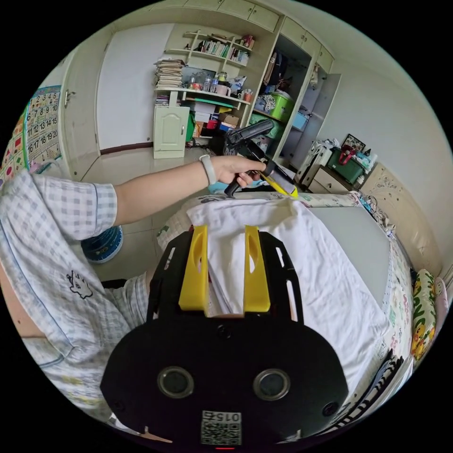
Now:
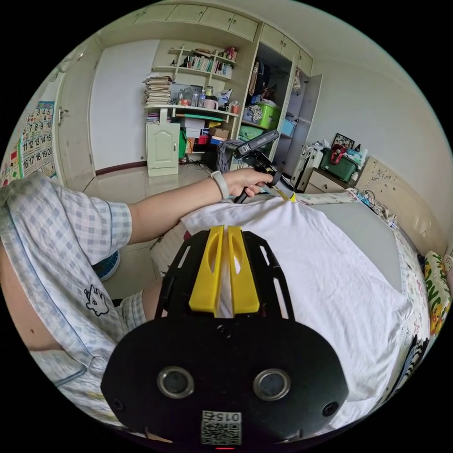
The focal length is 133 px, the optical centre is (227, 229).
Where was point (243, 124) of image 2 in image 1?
[254, 112]
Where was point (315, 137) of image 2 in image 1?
[326, 134]
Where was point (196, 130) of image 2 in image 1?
[205, 115]
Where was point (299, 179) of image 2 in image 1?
[305, 174]
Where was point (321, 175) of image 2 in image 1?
[327, 174]
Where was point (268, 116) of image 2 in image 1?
[281, 107]
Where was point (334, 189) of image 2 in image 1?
[338, 189]
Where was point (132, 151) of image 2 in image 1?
[139, 132]
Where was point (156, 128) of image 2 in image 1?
[165, 111]
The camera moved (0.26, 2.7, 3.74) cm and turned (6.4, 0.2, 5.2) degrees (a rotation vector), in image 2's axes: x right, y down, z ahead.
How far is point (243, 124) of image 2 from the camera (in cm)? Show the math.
In image 1: (254, 112)
Lens distortion: too large to triangulate
Depth ≈ 180.5 cm
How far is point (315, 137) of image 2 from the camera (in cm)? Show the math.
In image 1: (326, 134)
Lens distortion: too large to triangulate
Depth ≈ 171.2 cm
